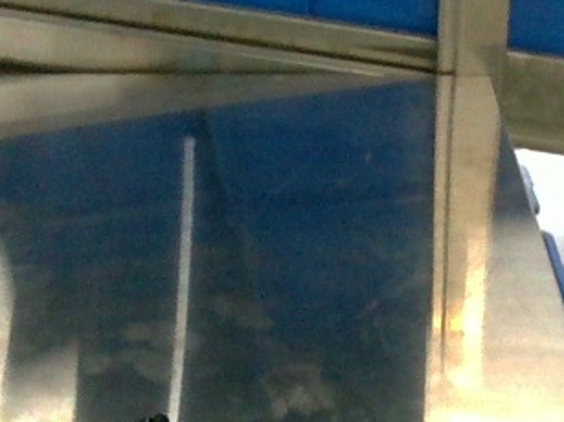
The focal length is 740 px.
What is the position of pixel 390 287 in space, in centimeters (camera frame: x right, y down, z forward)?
(5.5, 3.9, 37.1)

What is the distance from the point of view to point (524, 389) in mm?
288

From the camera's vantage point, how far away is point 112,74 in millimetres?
770

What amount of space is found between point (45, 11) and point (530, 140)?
513 mm

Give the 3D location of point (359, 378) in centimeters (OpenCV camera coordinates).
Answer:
(3.2, 7.1, 30.5)

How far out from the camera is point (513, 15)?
744 mm

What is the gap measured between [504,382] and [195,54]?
53.6 cm

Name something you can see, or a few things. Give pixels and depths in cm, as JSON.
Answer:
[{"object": "worktop", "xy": [348, 367], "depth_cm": 31.3}]

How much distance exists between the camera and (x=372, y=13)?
771 mm

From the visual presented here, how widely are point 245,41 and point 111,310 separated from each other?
1.504 feet

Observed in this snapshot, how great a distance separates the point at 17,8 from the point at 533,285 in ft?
2.062

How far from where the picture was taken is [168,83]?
0.710m

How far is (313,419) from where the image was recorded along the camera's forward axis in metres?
0.285

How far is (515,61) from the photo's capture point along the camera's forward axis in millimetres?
736

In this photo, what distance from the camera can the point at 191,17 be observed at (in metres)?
0.771
